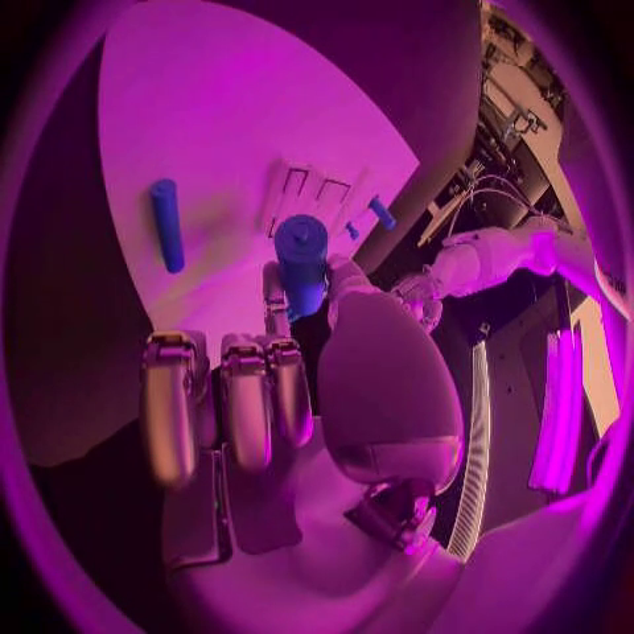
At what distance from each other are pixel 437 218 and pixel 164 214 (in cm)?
180.2

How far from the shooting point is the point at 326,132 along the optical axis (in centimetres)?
11.4

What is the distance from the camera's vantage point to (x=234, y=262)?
0.16 m

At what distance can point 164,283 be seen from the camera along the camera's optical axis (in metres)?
0.12

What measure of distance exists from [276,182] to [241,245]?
2.27 inches

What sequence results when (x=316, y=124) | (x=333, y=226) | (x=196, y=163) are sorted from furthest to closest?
(x=333, y=226), (x=316, y=124), (x=196, y=163)

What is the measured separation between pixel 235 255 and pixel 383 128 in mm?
191

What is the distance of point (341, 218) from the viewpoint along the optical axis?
224 millimetres

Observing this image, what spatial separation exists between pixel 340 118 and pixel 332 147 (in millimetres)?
23

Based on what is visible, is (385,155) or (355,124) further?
(385,155)

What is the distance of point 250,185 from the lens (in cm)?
11.3

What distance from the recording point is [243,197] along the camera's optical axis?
117mm

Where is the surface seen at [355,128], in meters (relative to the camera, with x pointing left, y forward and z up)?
(-0.041, 0.125, 0.138)

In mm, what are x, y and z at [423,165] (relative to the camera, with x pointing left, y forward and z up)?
(-222, 263, 240)

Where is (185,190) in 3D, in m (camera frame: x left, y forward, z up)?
(0.078, 0.082, 0.062)

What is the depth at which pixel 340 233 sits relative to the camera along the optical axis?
9.95 inches

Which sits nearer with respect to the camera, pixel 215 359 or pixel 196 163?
pixel 196 163

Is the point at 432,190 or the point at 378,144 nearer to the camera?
the point at 378,144

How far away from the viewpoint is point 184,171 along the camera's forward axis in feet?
0.24

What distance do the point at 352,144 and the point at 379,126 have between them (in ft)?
0.13

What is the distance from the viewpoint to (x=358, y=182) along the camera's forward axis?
19.1 centimetres

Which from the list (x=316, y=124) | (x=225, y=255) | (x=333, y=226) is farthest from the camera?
(x=333, y=226)

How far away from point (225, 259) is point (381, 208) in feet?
0.70
